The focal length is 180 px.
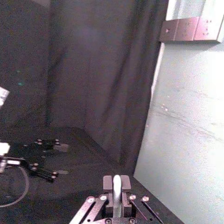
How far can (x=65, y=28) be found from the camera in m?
0.728

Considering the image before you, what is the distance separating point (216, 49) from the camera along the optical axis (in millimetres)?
669

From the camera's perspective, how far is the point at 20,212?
0.378 meters

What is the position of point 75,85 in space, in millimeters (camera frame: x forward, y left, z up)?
(826, 164, 121)

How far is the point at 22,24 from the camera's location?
663 millimetres

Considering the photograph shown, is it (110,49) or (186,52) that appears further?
(110,49)

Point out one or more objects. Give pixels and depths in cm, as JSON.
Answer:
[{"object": "spoon handle", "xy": [116, 186], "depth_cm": 14.2}]

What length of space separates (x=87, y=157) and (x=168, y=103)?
1.426 feet

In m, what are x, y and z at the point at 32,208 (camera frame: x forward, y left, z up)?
(0.393, 0.175, -0.213)

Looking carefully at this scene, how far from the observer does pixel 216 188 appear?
0.671 meters

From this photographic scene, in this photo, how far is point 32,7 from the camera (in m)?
0.657

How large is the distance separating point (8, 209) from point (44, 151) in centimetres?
14.0

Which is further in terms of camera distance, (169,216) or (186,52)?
(186,52)

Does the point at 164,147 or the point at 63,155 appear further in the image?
the point at 164,147

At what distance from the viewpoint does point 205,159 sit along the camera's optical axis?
0.702 meters

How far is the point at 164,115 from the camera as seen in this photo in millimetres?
853

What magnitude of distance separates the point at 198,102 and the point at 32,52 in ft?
2.228

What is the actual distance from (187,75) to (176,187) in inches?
18.80
